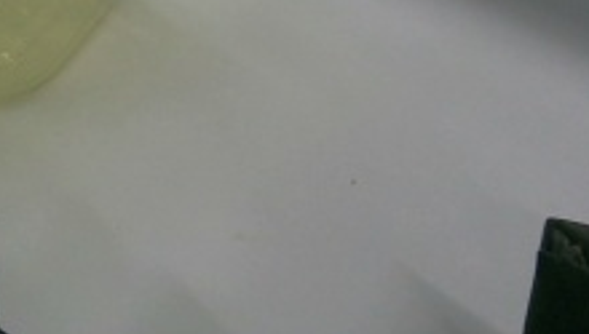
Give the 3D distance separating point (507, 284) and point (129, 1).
12.4 cm
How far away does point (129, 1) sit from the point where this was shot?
16.8 cm
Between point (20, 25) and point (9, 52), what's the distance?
1.1 cm
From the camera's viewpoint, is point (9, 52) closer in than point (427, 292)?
nope
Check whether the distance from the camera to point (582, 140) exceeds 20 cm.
nope
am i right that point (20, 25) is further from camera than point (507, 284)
yep
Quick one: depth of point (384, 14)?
16.5 cm
